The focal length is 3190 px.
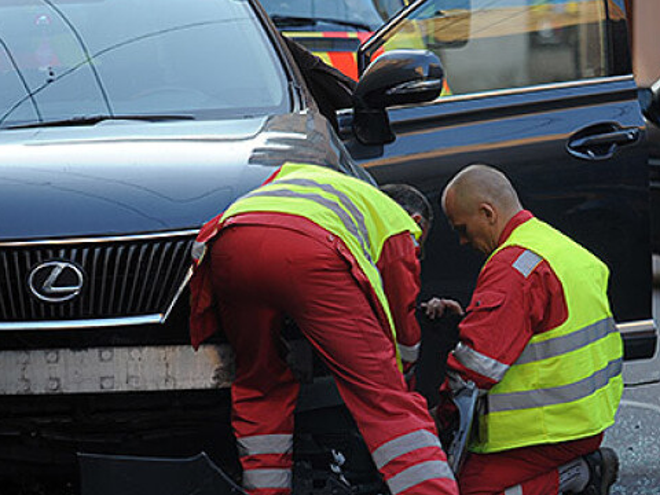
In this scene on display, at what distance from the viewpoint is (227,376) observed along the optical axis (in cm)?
793

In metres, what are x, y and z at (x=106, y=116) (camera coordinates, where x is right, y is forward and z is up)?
(-0.66, 9.40, 0.39)

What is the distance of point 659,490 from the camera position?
10.2 meters

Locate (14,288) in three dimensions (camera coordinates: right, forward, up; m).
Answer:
(-0.77, 7.77, -0.10)

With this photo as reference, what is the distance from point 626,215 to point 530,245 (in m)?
1.42

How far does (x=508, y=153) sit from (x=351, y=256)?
279 centimetres

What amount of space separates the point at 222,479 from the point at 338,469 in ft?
1.78

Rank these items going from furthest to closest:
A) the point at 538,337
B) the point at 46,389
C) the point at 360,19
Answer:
the point at 360,19, the point at 538,337, the point at 46,389

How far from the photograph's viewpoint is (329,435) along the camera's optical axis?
823 cm

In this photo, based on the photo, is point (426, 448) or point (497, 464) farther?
point (497, 464)

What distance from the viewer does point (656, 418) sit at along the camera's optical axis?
12.4 m

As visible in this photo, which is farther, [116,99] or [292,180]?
[116,99]

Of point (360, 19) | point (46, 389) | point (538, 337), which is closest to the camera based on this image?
point (46, 389)

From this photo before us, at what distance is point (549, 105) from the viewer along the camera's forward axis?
10639 mm

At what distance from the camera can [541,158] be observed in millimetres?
10462

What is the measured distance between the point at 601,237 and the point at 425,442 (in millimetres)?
2790

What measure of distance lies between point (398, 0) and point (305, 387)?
7.68 m

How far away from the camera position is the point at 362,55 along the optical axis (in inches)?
428

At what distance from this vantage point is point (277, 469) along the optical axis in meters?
8.09

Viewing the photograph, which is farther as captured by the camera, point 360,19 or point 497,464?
point 360,19

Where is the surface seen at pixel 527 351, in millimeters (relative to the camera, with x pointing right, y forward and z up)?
(563, 9119, -296)

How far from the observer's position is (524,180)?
10.4 metres

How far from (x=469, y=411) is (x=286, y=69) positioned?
160 centimetres
